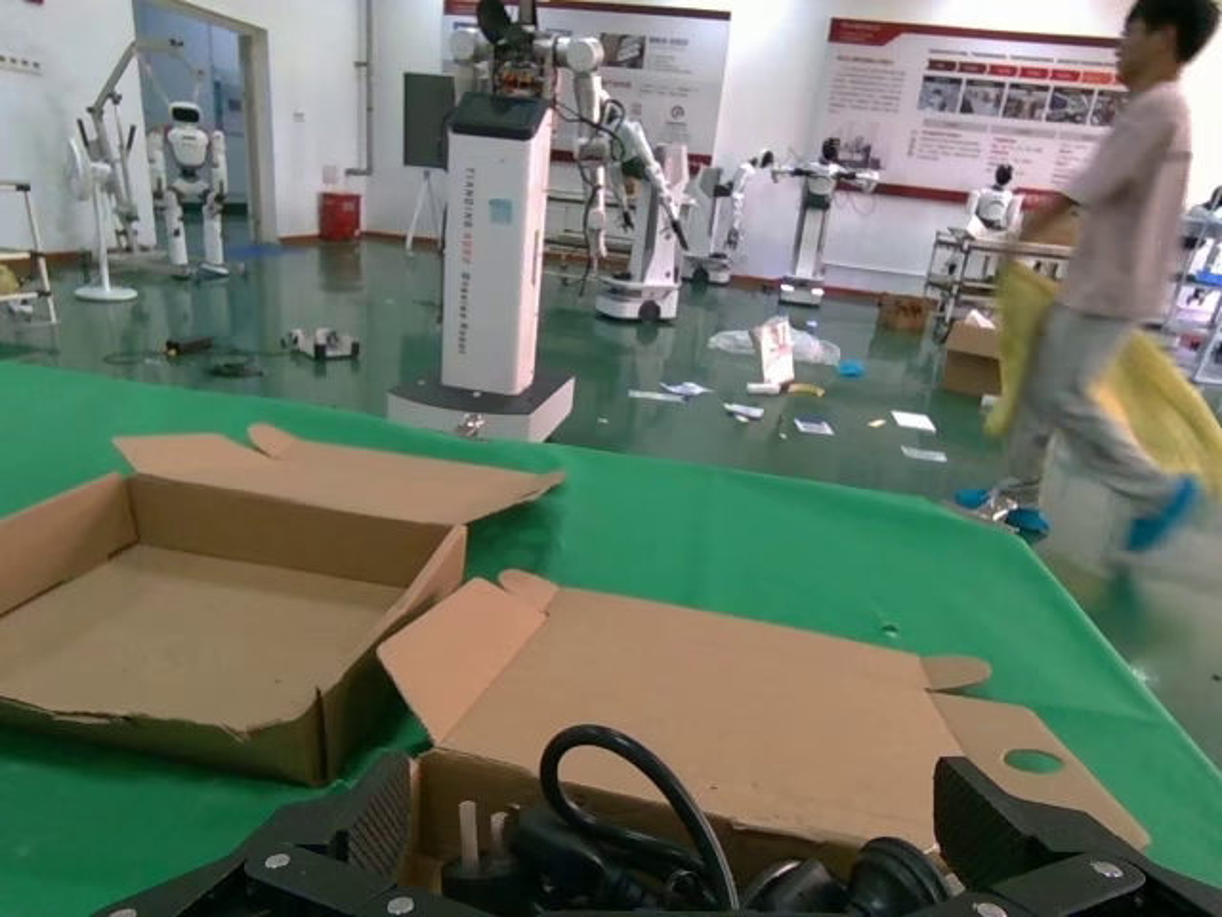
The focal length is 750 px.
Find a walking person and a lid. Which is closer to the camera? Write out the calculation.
Walking person: pixel (1127, 251), depth ≈ 208.6 cm
Lid: pixel (764, 698), depth ≈ 37.9 cm
Depths: 37.9 < 208.6
Closer to the camera: lid
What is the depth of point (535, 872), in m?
0.257
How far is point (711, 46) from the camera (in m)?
6.207
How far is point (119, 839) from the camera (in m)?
0.300
